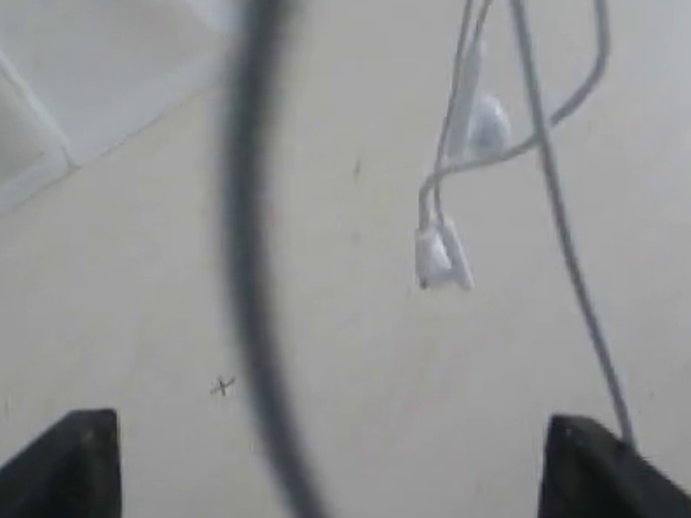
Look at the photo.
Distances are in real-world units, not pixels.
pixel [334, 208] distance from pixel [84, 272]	4.1 in
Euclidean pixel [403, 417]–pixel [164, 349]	3.8 in
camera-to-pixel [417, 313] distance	13.5 in
